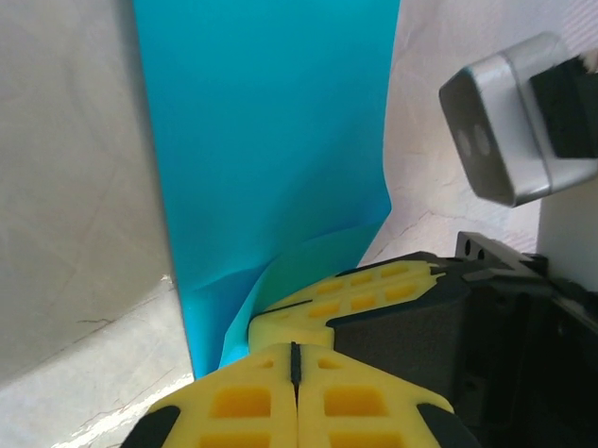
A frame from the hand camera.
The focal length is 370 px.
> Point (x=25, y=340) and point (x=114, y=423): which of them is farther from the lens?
Point (x=114, y=423)
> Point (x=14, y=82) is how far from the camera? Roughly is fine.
About 6 centimetres
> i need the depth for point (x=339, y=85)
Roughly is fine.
About 12 centimetres
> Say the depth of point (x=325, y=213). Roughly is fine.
About 14 centimetres
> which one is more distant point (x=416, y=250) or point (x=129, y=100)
Point (x=416, y=250)
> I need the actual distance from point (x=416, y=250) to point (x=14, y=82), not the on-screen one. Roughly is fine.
About 19 centimetres
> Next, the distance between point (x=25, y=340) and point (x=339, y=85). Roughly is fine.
About 11 centimetres
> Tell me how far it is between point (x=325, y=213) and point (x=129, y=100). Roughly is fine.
About 8 centimetres
